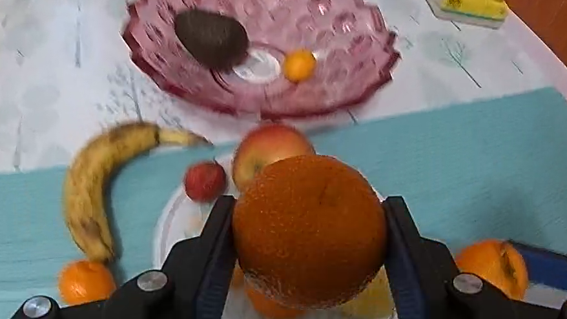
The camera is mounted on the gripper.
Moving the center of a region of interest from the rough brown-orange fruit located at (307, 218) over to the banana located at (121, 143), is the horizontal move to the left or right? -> left
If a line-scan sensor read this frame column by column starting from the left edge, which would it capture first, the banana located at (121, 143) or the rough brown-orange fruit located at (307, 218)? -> the banana
